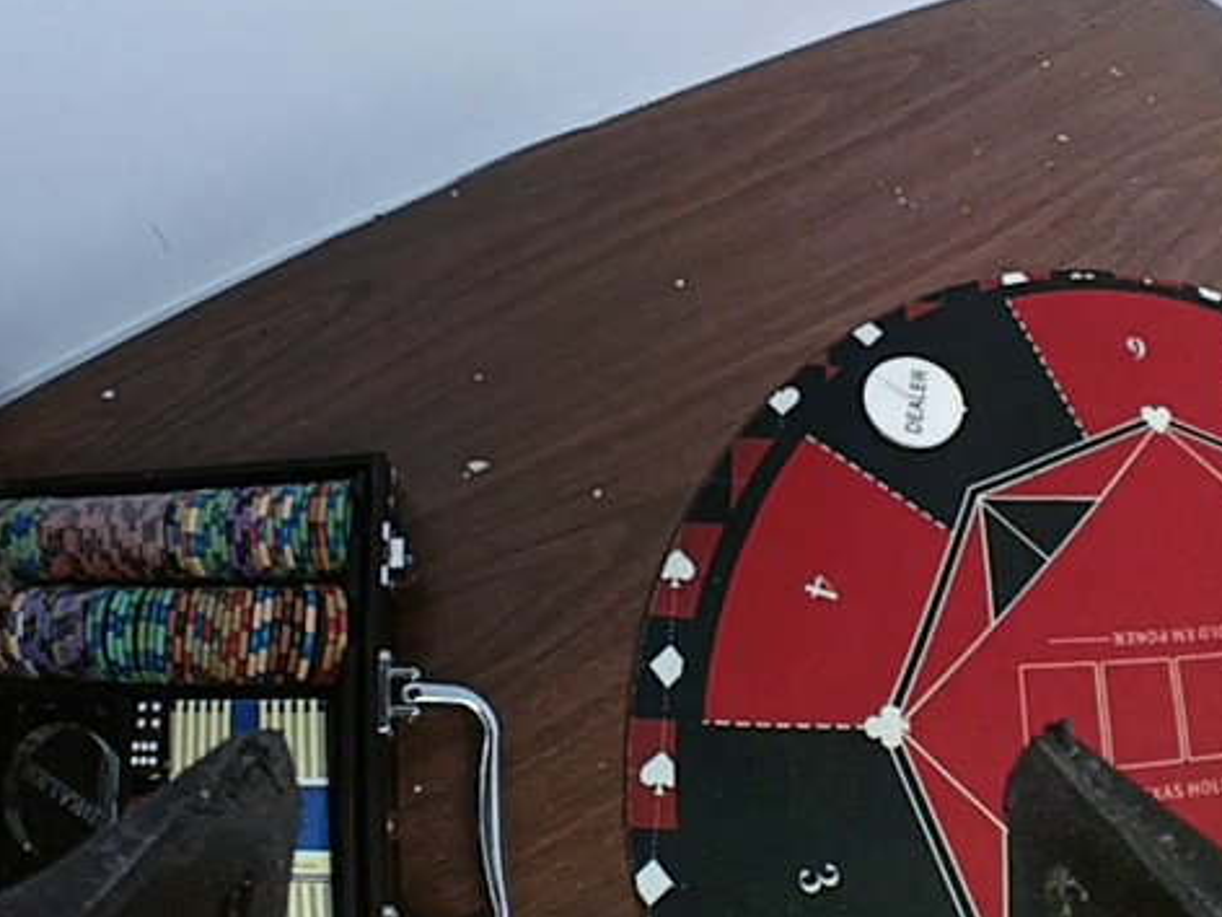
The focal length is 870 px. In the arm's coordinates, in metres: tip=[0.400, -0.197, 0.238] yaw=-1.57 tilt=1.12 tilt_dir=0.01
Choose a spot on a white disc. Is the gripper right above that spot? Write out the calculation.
White disc: pixel (912, 400)
Spot straight below the gripper: (671, 895)
Gap right in the picture ≈ 0.112 m
Gap up in the picture ≈ 0.206 m
Picture right, in the arm's axes = (cos(yaw), sin(yaw)) = (cos(-1.57), sin(-1.57)) = (0.001, -1.000)
Picture up, in the arm's axes = (-sin(yaw), cos(yaw)) = (1.000, 0.001)
Move = gap right * picture right + gap up * picture up = 0.112 * (0.001, -1.000) + 0.206 * (1.000, 0.001) = (0.206, -0.112) m
New position = tip + move = (0.400, -0.197) + (0.206, -0.112) = (0.606, -0.309) m
Length of the move = sqrt(0.206^2 + (-0.112)^2) = 0.234 m
Lined up (within 0.02 m)? 0.234 >= 0.02, so no
